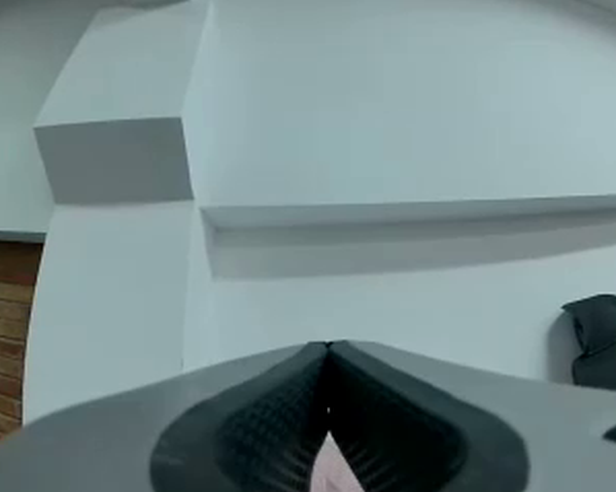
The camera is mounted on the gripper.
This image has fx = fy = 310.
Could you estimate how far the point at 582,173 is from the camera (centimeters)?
85.2 centimeters.

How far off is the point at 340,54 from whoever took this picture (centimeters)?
96.0 centimeters.

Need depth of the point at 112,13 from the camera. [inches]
29.8 inches.

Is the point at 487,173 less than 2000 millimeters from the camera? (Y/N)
Y.

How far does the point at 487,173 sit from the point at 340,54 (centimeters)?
64.7 centimeters.

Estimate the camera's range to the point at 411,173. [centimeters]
81.7 centimeters.

